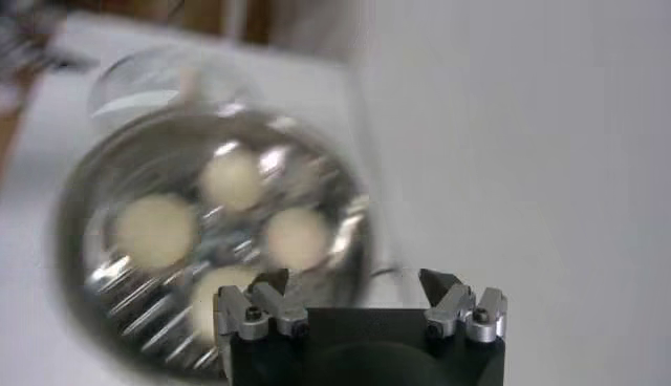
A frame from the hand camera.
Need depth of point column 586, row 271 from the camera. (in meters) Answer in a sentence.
From the lens, point column 586, row 271 is about 0.320 m away.
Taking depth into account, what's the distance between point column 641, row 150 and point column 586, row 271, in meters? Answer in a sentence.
The Euclidean distance from point column 641, row 150 to point column 586, row 271 measures 0.116 m.
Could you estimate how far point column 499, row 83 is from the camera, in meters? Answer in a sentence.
The scene depth at point column 499, row 83 is 0.429 m.
